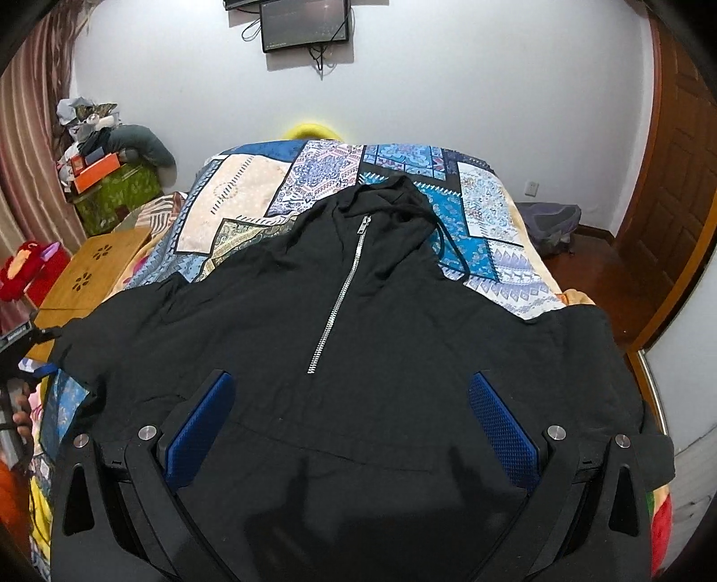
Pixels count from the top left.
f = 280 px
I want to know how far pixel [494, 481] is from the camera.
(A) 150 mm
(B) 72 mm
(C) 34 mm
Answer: A
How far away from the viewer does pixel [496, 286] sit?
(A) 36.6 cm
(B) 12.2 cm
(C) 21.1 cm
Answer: A
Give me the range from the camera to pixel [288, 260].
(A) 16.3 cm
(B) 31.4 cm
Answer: B
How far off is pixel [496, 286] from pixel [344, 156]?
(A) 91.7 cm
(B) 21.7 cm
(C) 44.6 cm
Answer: C
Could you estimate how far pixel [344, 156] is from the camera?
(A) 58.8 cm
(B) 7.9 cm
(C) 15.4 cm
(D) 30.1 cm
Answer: A
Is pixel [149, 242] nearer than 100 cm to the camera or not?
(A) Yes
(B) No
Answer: A
